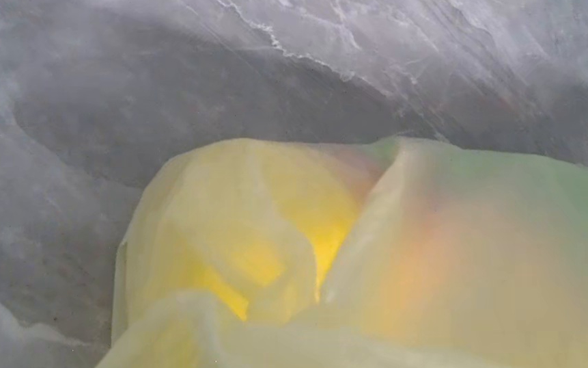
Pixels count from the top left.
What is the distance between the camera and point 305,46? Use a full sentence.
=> The distance from the camera to point 305,46 is 230 mm.
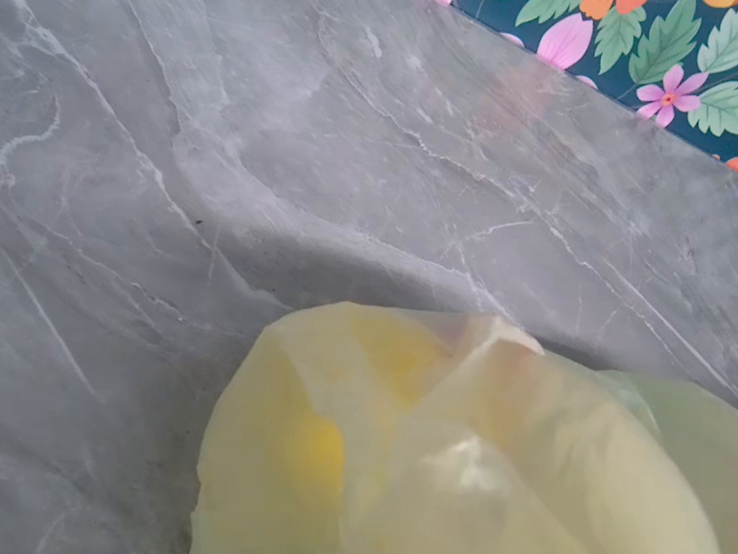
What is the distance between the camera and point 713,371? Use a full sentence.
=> The distance from the camera to point 713,371 is 364 mm.
